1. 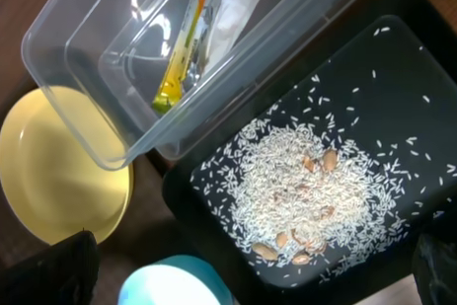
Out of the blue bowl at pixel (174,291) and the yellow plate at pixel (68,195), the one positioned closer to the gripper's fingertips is the blue bowl.
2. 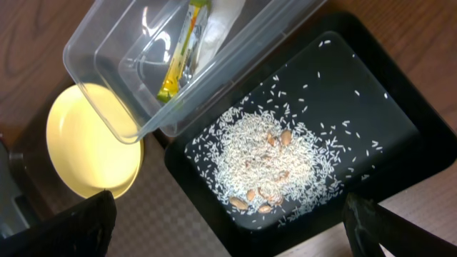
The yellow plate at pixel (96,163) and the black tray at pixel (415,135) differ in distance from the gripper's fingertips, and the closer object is the black tray.
